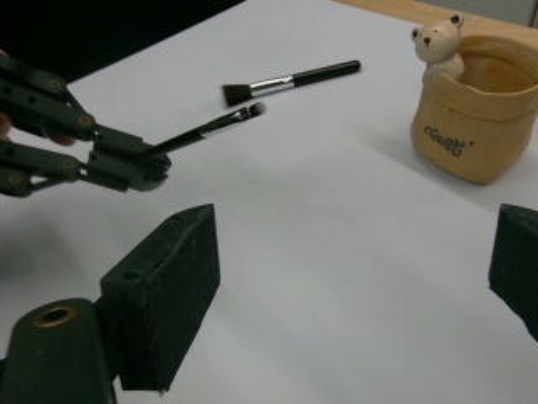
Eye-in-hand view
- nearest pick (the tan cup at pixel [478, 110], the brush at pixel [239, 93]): tan cup
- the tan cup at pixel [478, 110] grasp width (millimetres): 74
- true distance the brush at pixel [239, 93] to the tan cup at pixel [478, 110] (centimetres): 24.2
